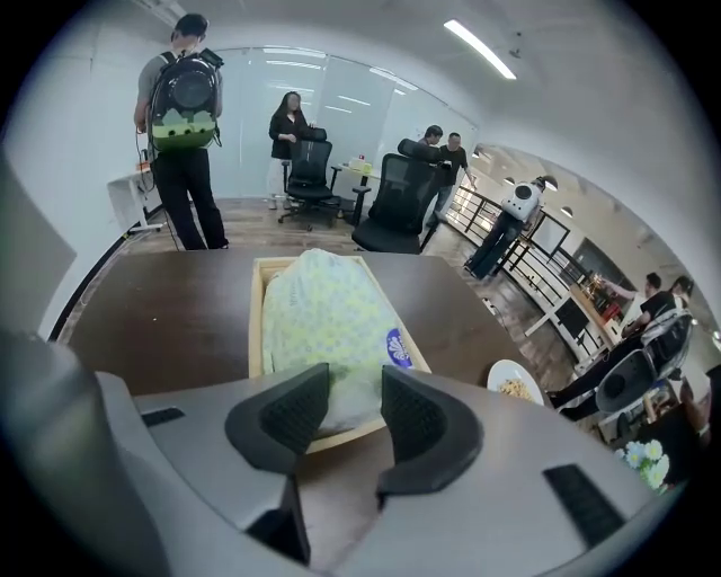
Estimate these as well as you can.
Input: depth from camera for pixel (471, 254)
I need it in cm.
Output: Depth: 277.1 cm.
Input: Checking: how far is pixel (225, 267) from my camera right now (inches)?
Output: It's about 9.6 in away.
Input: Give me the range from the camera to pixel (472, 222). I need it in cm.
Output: Roughly 318.6 cm from the viewpoint.
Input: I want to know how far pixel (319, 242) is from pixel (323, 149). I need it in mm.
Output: Close to 1196 mm.
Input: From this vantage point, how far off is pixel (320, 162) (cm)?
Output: 182.2 cm from the camera.
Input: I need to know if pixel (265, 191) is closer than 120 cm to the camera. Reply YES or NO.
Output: NO
